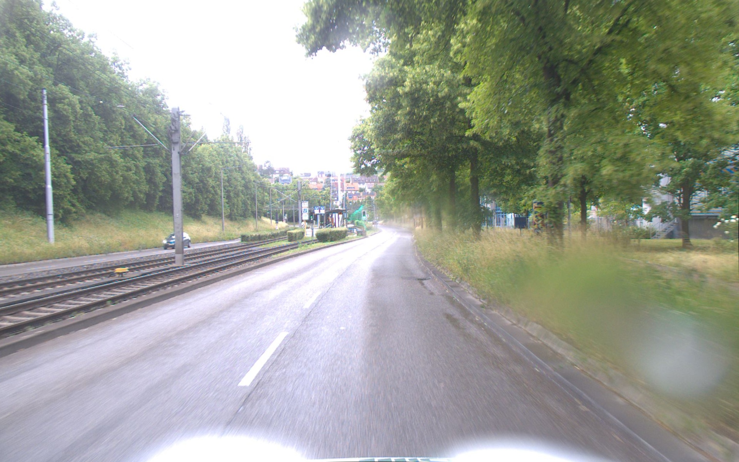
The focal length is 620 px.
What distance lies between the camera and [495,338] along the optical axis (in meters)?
8.82

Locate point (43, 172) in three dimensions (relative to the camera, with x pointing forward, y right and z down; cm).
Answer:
(4616, -2469, -387)

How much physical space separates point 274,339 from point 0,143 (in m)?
39.2

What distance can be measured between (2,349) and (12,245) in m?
33.4

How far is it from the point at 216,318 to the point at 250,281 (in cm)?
754

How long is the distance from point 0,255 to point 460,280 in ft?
92.6

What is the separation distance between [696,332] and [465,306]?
289 inches

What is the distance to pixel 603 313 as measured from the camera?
6.83 metres

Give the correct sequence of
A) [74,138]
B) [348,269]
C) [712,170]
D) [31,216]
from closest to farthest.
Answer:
[348,269]
[712,170]
[31,216]
[74,138]

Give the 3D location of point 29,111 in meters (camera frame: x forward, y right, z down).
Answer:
(45.42, -25.29, -8.07)

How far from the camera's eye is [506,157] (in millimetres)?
19675

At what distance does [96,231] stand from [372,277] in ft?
132

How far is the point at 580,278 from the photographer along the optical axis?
8541 millimetres

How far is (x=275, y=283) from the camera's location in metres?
17.3

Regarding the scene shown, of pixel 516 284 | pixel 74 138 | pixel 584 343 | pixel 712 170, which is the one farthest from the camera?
pixel 74 138

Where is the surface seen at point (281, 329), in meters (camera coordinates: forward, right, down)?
(9.45, -1.43, 1.48)

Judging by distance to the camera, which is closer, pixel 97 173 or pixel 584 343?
pixel 584 343

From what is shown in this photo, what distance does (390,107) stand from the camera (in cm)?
1937

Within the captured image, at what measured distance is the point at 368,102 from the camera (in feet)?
65.3

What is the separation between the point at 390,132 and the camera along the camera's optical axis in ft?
67.0

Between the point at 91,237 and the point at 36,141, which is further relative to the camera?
the point at 91,237

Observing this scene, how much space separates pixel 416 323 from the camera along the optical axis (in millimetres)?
10080
